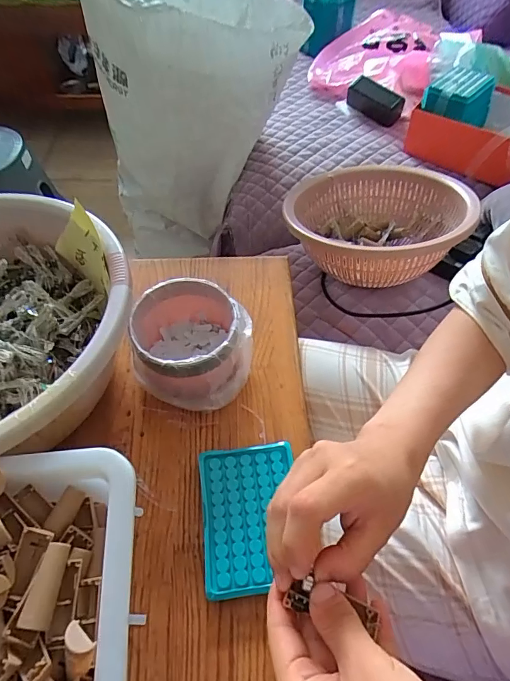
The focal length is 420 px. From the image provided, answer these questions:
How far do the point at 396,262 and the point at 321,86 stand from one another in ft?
2.20

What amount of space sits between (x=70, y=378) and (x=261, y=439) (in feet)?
0.69

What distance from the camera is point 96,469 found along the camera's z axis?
1.073ft

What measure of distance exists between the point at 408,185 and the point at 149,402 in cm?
56.2

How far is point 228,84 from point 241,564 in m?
0.71

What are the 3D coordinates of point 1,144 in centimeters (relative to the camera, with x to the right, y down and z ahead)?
(-70.5, -54.6, 117.9)

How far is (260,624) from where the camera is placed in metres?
0.37

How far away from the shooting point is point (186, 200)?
93.8 centimetres

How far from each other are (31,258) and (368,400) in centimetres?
43.2

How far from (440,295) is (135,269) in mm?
462

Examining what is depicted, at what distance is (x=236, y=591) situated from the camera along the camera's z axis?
37.0 centimetres

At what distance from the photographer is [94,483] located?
333mm

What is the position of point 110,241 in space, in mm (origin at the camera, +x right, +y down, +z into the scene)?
(-153, -105, 450)

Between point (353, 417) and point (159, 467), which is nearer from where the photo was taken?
point (159, 467)

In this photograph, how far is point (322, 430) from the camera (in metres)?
0.51

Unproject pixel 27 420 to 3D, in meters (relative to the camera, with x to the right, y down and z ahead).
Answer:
(-0.175, 0.061, 0.326)

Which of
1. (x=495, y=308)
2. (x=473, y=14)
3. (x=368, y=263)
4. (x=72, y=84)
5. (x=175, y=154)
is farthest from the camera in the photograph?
(x=72, y=84)

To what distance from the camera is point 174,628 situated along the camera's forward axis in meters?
0.37

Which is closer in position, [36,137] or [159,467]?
[159,467]

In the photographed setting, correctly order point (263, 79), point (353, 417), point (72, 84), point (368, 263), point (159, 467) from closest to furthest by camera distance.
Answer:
point (159, 467) < point (353, 417) < point (368, 263) < point (263, 79) < point (72, 84)

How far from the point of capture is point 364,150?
890mm

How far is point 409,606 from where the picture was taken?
15.11 inches

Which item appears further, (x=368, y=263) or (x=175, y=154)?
(x=175, y=154)
